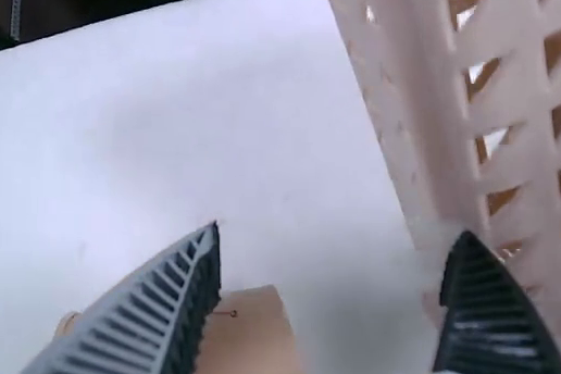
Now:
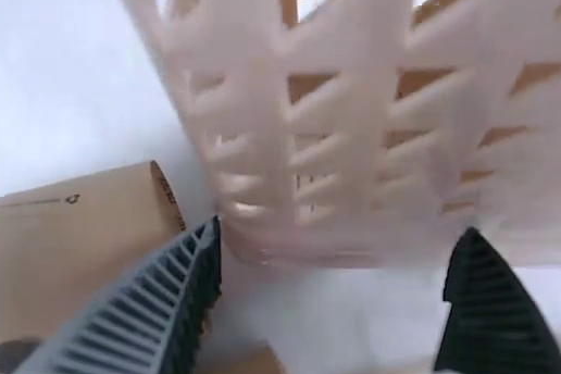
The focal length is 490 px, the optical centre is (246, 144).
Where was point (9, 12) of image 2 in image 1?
[147, 163]
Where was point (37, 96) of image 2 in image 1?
[161, 224]
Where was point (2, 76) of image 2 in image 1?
[138, 207]
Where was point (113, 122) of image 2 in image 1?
hidden
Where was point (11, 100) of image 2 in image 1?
[142, 225]
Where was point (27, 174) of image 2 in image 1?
hidden
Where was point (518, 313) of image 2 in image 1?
on the gripper
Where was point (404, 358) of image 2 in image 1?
out of view
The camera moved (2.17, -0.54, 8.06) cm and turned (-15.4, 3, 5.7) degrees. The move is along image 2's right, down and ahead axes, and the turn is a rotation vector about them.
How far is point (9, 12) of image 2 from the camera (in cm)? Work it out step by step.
Match in image 1: (147, 163)
Lens distortion: small
Without the rotation = (147, 163) rotated by (15.4, -3, -5.7) degrees = (113, 40)
Disparity in x = 113 - 9 = 104 px
Pixels from centre = 113 - 246 = -133 px
Depth = (focal length * move right - pixels from centre * move ahead) / disparity = (490 * 2.17 - (-133) * 8.06) / 104 = (1063.3 - (-1071.98)) / 104 = 2135.28 / 104 = 20.5 cm
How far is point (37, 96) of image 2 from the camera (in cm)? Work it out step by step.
Match in image 1: (161, 224)
Lens distortion: small
Without the rotation = (161, 224) rotated by (15.4, -3, -5.7) degrees = (137, 101)
Disparity in x = 137 - 37 = 100 px
Pixels from centre = 137 - 246 = -109 px
Depth = (focal length * move right - pixels from centre * move ahead) / disparity = (490 * 2.17 - (-109) * 8.06) / 100 = (1063.3 - (-878.54)) / 100 = 1941.84 / 100 = 19.4 cm
